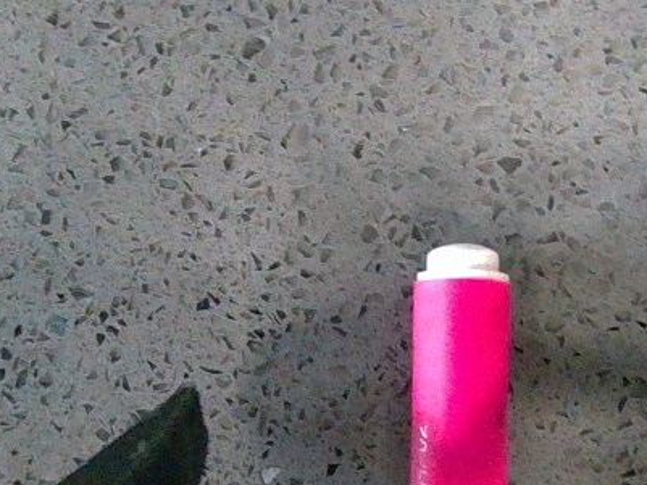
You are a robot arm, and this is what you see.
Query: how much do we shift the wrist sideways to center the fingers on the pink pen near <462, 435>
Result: right: 0.2 centimeters
